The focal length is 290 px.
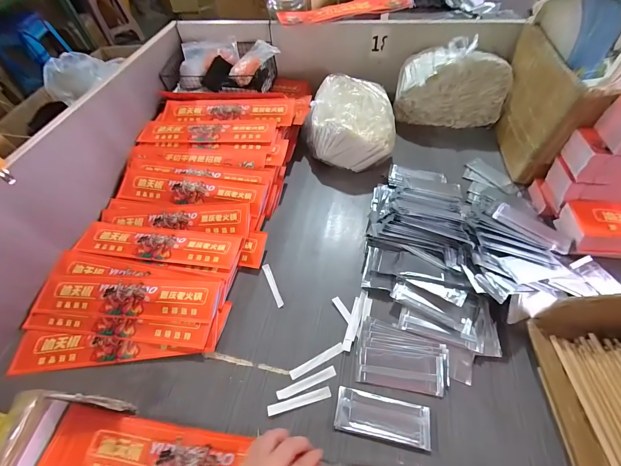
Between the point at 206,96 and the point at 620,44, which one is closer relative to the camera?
the point at 620,44

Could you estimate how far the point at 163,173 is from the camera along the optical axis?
0.629 meters

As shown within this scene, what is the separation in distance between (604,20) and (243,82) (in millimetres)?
692

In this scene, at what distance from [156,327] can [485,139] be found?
870 mm

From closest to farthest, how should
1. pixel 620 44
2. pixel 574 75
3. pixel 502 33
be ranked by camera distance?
pixel 620 44, pixel 574 75, pixel 502 33

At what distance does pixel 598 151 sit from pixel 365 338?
476 mm

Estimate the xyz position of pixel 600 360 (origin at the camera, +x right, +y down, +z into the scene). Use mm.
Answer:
(389, 171, 383)

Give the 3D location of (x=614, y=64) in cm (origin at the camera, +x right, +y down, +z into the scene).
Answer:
(45.4, -25.2, 42.7)

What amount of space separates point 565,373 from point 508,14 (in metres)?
1.331

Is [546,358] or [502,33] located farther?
[502,33]

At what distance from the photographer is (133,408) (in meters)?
0.417

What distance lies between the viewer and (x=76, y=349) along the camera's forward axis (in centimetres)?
47.2

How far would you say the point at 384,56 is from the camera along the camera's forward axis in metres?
0.740

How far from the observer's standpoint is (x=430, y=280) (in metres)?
0.463

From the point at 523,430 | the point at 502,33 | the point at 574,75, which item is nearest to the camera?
the point at 523,430

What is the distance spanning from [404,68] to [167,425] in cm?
87.0

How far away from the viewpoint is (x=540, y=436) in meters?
0.380

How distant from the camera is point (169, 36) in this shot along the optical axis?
752mm

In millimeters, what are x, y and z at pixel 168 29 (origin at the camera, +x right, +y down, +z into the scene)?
(-372, -535, 750)

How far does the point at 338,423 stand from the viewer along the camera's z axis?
39.3 cm

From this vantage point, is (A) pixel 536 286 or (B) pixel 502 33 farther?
(B) pixel 502 33

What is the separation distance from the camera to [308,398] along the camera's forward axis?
0.415 m

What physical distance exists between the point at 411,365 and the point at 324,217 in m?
0.320
